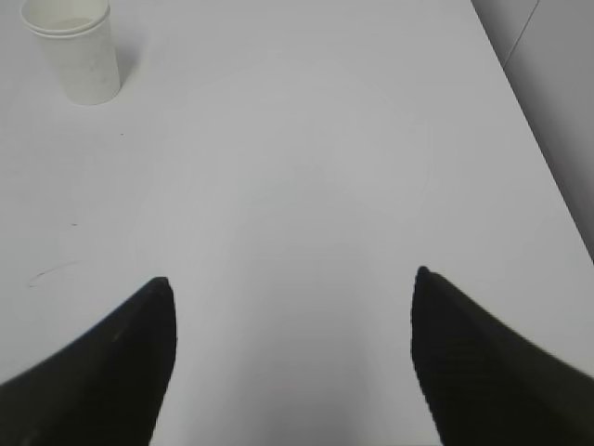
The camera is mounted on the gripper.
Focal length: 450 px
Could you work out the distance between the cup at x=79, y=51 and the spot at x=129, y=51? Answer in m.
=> It comes to 0.112 m.
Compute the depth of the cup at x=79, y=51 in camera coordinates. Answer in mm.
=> I'd say 402 mm.
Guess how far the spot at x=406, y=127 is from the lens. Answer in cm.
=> Estimated at 47.5 cm.
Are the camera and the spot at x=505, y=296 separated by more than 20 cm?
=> Yep.
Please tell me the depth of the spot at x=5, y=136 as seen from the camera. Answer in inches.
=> It's about 16.6 in away.
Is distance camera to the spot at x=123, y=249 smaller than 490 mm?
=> Yep.
